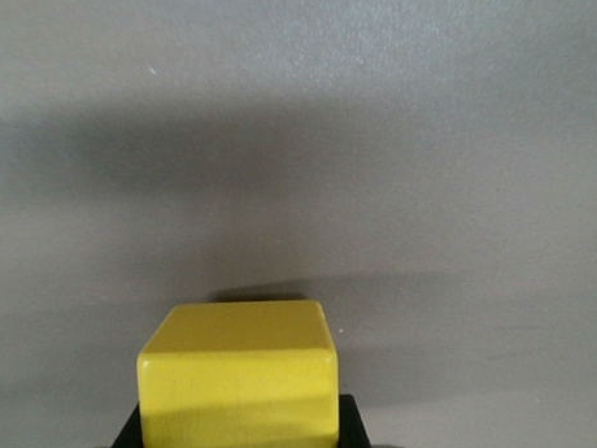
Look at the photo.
### Tell me the distance from the camera to the yellow block near (239, 429). Give it in inches.
Roughly 4.8 inches.

### Depth comparison between pixel (181, 408) and pixel (53, 239): which is farther?
Pixel (53, 239).

### What's the camera depth reading for pixel (273, 325), in inches?
Roughly 5.5 inches.

### Where along the depth axis is pixel (87, 357), counting from the camera, in inches?
Roughly 7.1 inches.

